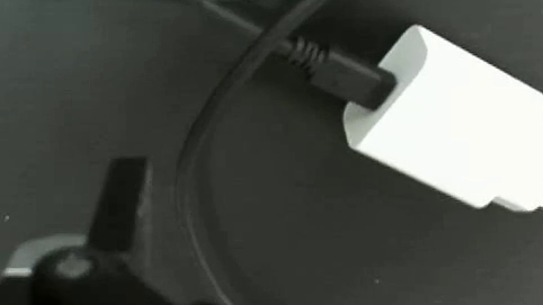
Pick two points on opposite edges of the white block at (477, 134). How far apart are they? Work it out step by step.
True size ≈ 4.1 cm
Endpoints: (445, 193), (511, 75)
Size in pixels = √((511 - 445)² + (193 - 75)²) = 135 px
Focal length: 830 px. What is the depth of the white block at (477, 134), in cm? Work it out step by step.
Depth = focal length × true size / size in pixels = 830 × 4.1 / 135 = 25.2 cm
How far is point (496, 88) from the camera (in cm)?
23.6
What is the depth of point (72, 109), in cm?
25.6
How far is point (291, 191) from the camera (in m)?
0.277
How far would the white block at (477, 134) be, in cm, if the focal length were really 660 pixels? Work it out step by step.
Depth = focal length × true size / size in pixels = 660 × 4.1 / 135 = 20.0 cm
